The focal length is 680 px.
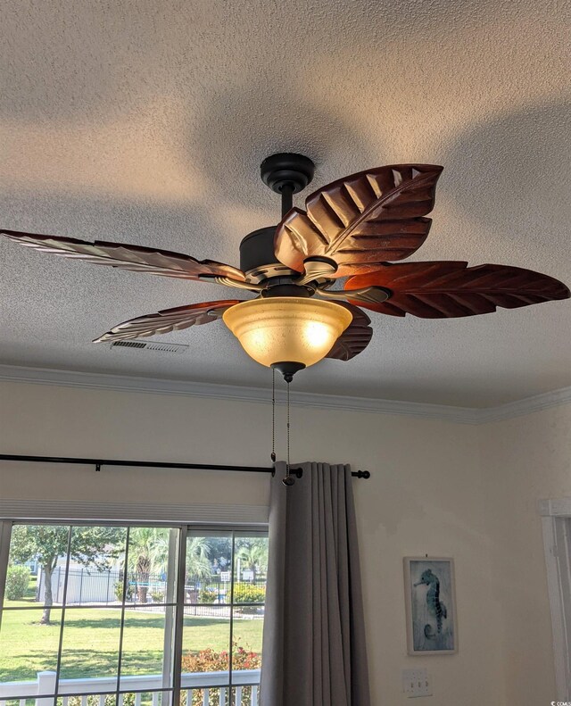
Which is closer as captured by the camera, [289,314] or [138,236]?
[289,314]

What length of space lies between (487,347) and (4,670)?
271 centimetres

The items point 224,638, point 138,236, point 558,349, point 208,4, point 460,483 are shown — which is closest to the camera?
point 208,4

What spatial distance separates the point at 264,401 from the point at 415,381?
876 millimetres

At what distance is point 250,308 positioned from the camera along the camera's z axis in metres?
1.42

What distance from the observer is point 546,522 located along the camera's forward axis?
12.8 ft

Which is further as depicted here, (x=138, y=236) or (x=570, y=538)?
(x=570, y=538)

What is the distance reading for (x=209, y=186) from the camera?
1.73 metres

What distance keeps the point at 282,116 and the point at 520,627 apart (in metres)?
3.58

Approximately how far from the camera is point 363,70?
1312mm

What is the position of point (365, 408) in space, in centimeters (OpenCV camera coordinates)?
(49, 34, 419)

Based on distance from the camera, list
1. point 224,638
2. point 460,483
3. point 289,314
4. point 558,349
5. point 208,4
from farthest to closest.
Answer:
point 460,483 → point 224,638 → point 558,349 → point 289,314 → point 208,4

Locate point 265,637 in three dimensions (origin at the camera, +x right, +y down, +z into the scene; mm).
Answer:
(-103, 1454, 3484)

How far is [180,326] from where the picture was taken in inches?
68.6

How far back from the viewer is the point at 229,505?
375cm

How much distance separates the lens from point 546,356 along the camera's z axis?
126 inches

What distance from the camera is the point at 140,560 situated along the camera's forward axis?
3598 millimetres

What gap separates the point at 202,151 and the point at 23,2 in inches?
20.2

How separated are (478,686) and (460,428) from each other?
1.53 meters

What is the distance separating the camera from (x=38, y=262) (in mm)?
2207

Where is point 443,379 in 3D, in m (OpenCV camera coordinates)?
(0.85, 0.14, 3.66)

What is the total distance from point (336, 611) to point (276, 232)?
2832mm

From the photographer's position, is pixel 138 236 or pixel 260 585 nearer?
pixel 138 236
